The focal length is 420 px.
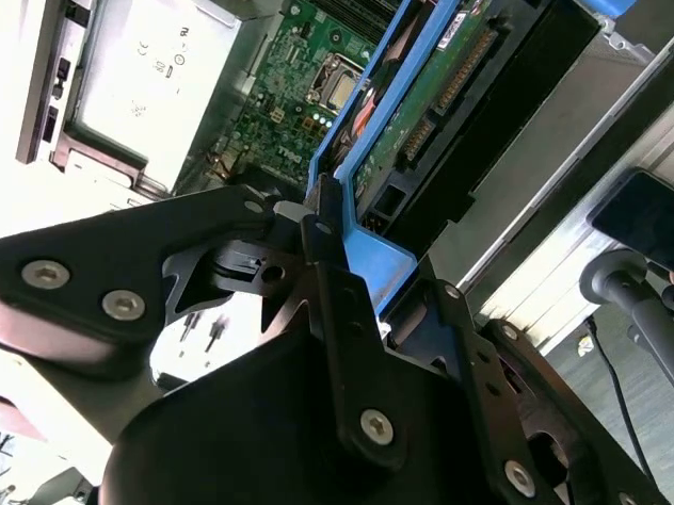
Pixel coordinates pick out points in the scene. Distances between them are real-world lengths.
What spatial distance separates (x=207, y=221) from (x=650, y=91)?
0.297 meters

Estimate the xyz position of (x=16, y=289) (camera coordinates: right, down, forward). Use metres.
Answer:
(-0.047, 0.005, 0.061)

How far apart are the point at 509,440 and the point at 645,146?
20.07 inches

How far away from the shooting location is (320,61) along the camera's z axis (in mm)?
399

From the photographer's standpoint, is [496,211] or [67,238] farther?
[496,211]

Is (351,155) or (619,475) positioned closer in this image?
(619,475)

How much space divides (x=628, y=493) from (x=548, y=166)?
0.904 ft

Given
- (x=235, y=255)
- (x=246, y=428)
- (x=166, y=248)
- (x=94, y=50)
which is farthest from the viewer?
(x=94, y=50)

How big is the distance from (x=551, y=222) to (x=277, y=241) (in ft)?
0.871

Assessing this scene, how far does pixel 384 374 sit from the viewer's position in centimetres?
7.4

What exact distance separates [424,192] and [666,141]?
1.534ft

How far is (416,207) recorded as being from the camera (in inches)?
5.36

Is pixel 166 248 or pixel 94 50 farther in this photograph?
pixel 94 50

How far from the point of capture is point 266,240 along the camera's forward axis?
0.349 feet

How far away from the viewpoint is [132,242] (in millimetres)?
79

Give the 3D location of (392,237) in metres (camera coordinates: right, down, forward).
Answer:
(0.019, -0.005, 0.141)

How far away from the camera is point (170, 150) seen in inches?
11.83

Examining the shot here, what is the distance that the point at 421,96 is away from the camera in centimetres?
13.2

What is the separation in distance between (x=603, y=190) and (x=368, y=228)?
45.2 cm

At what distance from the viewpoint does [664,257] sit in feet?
1.680

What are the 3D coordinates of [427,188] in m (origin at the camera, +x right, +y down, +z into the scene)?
(0.028, -0.020, 0.133)

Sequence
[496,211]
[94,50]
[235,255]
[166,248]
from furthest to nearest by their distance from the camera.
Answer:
[496,211]
[94,50]
[235,255]
[166,248]

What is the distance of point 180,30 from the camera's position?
0.855ft
